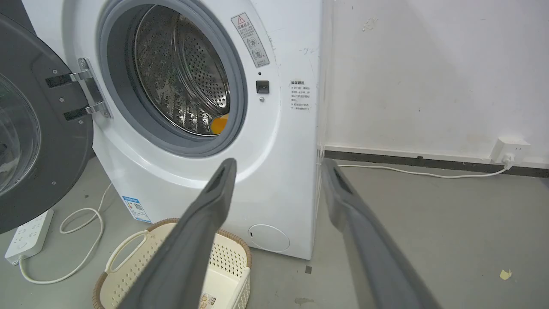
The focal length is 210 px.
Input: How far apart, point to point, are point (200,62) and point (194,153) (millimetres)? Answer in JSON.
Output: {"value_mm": 340}
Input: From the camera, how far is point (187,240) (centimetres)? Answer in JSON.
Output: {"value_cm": 6.5}
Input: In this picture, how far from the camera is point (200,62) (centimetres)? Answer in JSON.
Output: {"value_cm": 66.3}
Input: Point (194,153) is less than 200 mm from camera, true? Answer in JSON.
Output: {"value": false}
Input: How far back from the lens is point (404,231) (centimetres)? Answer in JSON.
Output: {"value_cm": 63.3}
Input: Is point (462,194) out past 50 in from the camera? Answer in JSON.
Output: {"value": false}
